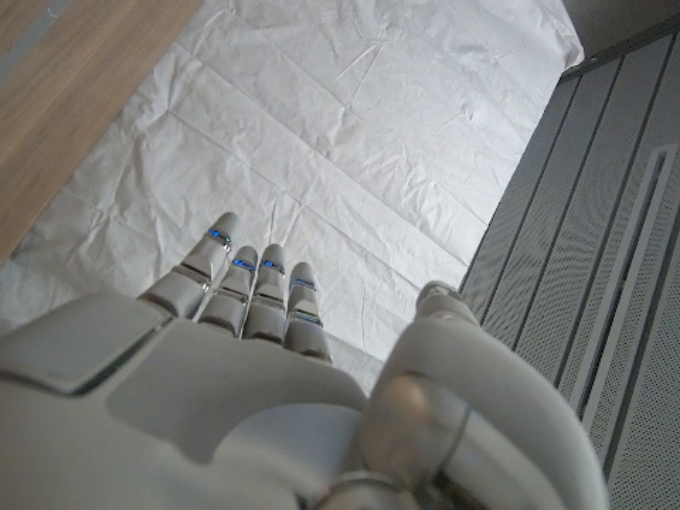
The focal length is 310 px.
Query: Is it the case that the spot at pixel [70, 138] is closer to the camera than the spot at pixel [629, 115]?
(a) No
(b) Yes
Result: (b) Yes
Query: The spot at pixel [574, 400] farther than the spot at pixel [19, 55] by?
(a) 9 cm
(b) 90 cm
(c) 42 cm
(d) 20 cm
Result: (b) 90 cm
Query: dist the spot at pixel [629, 115] to the spot at pixel [554, 186]?
(a) 84 cm
(b) 391 cm
(c) 181 cm
(d) 39 cm
Result: (d) 39 cm
Query: The spot at pixel [554, 186] is how far from the camera?
(a) 170 cm
(b) 356 cm
Result: (a) 170 cm
Query: In terms of depth, which comes first from the camera: the spot at pixel [531, 156] or the spot at pixel [679, 190]?
(a) the spot at pixel [531, 156]
(b) the spot at pixel [679, 190]
Result: (b) the spot at pixel [679, 190]
